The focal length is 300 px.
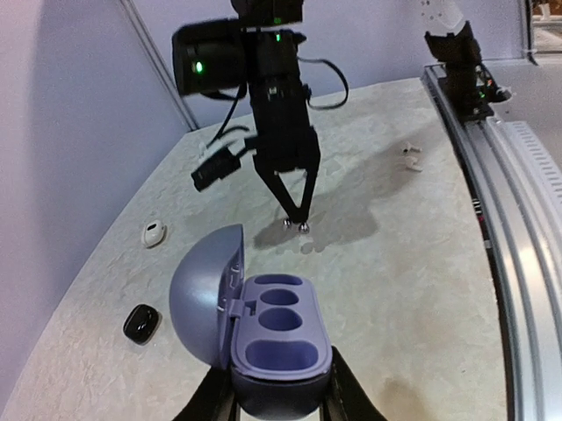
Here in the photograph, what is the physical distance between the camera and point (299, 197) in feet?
1.099

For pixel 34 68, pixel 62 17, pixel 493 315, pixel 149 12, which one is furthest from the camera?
pixel 149 12

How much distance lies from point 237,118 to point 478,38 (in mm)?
685

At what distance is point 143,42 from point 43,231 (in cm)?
62.5

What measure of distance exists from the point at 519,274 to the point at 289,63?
0.308m

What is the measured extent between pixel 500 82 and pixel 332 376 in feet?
2.236

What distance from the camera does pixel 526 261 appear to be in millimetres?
223

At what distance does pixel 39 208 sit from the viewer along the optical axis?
1.573 feet

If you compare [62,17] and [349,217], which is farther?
[62,17]

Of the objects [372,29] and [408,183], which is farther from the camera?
[372,29]

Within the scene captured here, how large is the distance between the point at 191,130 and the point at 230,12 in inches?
16.54

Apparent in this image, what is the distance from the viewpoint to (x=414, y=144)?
0.432m

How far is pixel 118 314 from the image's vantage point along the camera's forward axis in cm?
39.0

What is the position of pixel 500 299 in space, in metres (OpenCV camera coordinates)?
(0.205, 0.086, 0.213)

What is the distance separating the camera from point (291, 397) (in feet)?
0.209

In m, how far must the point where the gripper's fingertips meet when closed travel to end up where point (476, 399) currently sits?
0.196

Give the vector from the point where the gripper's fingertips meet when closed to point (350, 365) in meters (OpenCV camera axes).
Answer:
(0.063, 0.087, 0.140)

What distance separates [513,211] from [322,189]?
0.866 ft

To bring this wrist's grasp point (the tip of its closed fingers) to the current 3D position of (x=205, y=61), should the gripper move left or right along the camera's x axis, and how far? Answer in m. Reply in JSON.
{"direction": "left", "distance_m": 0.063}

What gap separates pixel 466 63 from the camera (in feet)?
1.330

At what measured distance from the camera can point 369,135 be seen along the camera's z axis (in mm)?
498

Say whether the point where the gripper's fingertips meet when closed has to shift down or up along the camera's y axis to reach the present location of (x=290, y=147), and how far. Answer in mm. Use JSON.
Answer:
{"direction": "up", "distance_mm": 107}

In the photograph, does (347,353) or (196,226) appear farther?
(196,226)

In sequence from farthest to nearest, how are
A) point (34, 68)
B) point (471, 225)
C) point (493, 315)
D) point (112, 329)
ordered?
point (34, 68) > point (112, 329) > point (471, 225) > point (493, 315)

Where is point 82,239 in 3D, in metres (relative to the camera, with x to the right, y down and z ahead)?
(-0.438, 0.075, 0.566)

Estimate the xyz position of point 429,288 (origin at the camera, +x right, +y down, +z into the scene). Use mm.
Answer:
(146, 80, 256)

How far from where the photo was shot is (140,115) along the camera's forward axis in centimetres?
75.5
